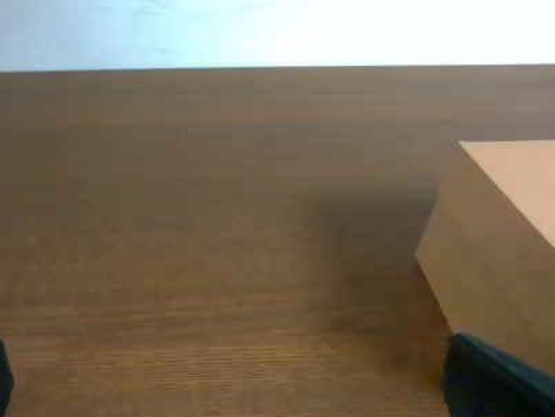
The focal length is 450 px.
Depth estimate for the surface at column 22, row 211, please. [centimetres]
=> Looks like 34.8 centimetres.
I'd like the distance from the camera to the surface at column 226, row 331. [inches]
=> Its depth is about 11.0 inches.
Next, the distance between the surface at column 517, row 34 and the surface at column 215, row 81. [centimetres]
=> Approximately 41.7 centimetres.
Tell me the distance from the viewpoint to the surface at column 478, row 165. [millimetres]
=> It's about 259 millimetres away.
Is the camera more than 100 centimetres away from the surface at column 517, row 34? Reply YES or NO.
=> NO.
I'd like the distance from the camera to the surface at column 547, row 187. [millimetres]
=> Close to 245 millimetres.
